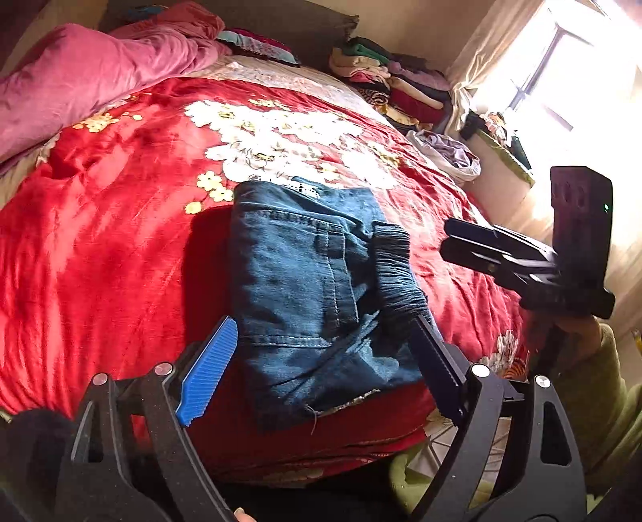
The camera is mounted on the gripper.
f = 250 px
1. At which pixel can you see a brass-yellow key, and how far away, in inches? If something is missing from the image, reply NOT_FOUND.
NOT_FOUND
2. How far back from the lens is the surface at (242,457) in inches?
5.2 in
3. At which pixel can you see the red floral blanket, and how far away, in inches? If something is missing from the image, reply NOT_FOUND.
(112,257), 5.8 in
